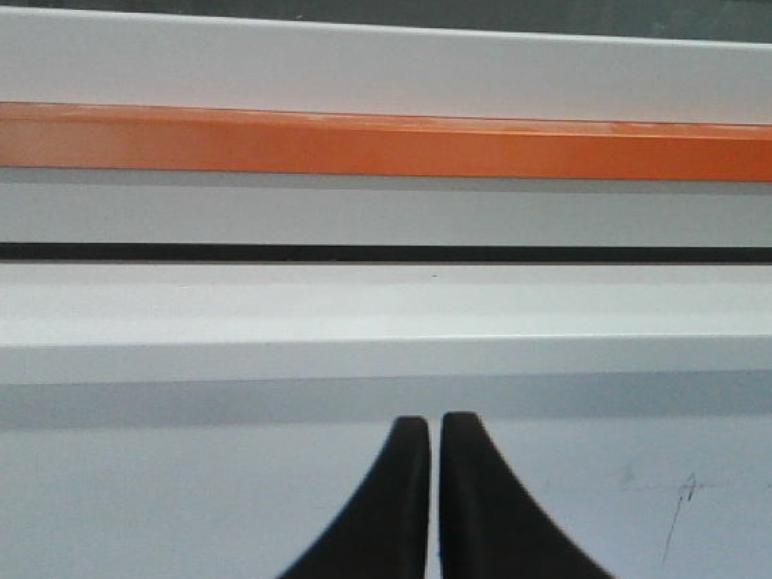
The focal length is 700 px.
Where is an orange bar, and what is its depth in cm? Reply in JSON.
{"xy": [452, 140], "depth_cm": 30.1}
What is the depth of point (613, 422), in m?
0.341
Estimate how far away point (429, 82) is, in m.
0.306
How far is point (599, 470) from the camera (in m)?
0.353
